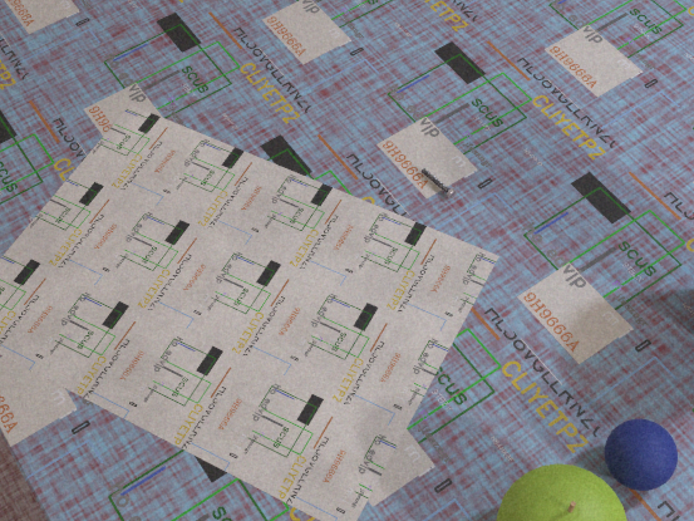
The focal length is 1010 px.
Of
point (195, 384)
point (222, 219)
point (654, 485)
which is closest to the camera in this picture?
point (654, 485)

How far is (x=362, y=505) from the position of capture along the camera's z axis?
1.901ft

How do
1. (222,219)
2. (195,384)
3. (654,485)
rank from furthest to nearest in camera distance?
(222,219)
(195,384)
(654,485)

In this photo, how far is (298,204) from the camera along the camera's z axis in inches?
27.41

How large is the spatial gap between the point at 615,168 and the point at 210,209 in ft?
0.927

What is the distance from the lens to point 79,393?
62.5 cm

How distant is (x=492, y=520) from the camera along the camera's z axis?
1.877 feet

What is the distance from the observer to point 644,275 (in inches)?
25.78

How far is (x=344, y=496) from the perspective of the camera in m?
0.583

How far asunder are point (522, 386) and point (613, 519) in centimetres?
12.1

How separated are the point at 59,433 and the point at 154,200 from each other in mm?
177

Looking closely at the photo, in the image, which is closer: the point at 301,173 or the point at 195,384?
the point at 195,384

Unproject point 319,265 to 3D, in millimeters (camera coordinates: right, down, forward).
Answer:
(-18, 3, 669)

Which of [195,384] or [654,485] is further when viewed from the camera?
[195,384]

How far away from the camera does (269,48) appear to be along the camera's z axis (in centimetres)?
77.7

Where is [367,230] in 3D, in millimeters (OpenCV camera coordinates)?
(14, -20, 682)

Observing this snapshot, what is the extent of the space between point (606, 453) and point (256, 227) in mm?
273

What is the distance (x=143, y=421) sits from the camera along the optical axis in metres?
0.613

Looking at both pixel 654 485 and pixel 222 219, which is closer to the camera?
pixel 654 485

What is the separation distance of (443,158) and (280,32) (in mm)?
176

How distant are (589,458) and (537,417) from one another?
0.125 ft

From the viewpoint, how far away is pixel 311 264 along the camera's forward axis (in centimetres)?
66.9

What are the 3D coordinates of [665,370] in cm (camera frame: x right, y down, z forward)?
(19.5, 6.8, 61.8)
